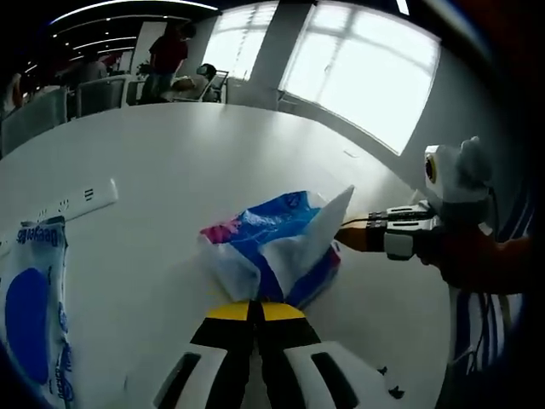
Input: Depth to the spot at [380, 154], please.
(1) 158 cm
(2) 575 cm
(3) 302 cm
(4) 1097 cm
Output: (1)
Input: Depth to the spot at [157, 124], please.
(1) 77 cm
(2) 35 cm
Output: (2)
Input: Depth to the spot at [265, 126], please.
(1) 51 cm
(2) 7 cm
(3) 14 cm
(4) 26 cm
Output: (1)
Input: Depth to the spot at [153, 307], please.
(1) 11 cm
(2) 15 cm
(3) 5 cm
(4) 8 cm
Output: (1)
